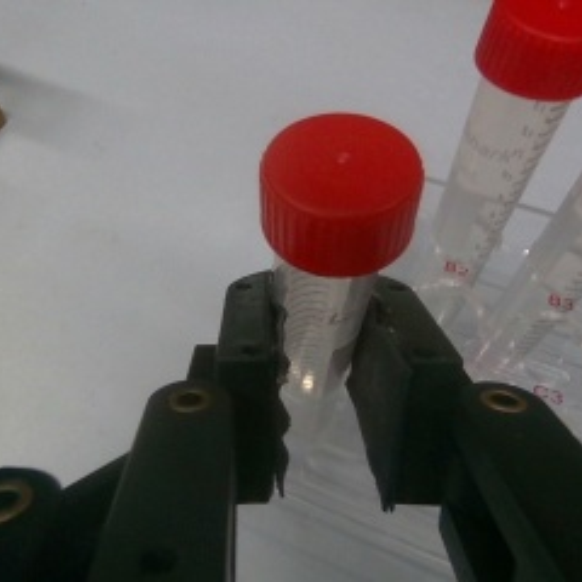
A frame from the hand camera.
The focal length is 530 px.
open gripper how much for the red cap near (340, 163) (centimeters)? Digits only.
1.7
